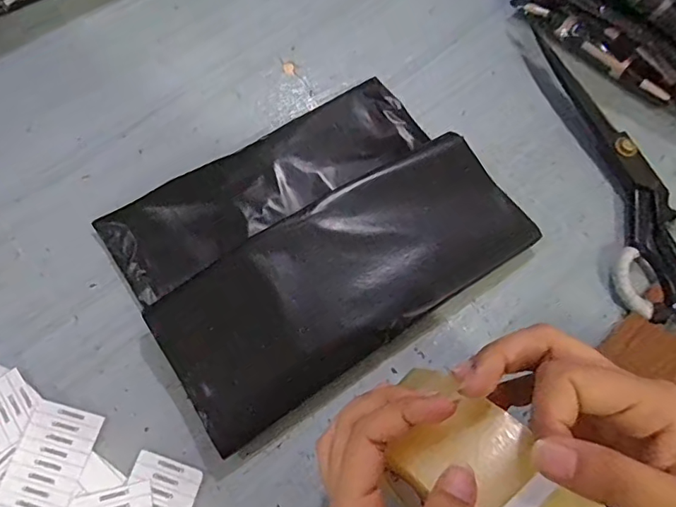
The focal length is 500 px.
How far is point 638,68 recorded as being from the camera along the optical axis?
462 mm

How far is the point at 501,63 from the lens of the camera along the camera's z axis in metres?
0.491

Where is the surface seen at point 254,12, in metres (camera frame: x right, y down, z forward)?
(-0.085, -0.244, 0.500)

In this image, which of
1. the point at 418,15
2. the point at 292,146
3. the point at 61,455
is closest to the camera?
the point at 61,455

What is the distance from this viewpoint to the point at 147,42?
0.475m

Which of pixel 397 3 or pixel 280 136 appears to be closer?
pixel 280 136

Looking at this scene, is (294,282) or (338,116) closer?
(294,282)

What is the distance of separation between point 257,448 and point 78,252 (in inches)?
7.87

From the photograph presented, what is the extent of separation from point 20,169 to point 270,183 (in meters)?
0.211

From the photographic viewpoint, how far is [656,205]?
0.412m

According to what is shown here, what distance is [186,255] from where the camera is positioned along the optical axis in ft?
1.167

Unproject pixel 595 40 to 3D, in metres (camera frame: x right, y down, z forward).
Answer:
(0.238, -0.198, 0.475)

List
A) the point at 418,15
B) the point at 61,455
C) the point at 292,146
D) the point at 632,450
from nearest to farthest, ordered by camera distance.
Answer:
the point at 632,450 < the point at 61,455 < the point at 292,146 < the point at 418,15

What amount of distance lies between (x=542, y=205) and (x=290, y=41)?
280 mm

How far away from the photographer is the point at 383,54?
1.594 ft

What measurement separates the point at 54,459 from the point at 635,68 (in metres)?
0.561

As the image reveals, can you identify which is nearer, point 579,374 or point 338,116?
point 579,374

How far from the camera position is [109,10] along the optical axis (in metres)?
0.488

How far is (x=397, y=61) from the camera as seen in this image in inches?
19.09

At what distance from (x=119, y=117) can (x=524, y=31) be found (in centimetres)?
39.5

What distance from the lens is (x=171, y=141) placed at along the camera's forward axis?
1.386ft

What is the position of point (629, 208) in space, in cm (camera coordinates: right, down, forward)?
(23.6, -3.6, 41.6)

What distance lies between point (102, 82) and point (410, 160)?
11.44 inches
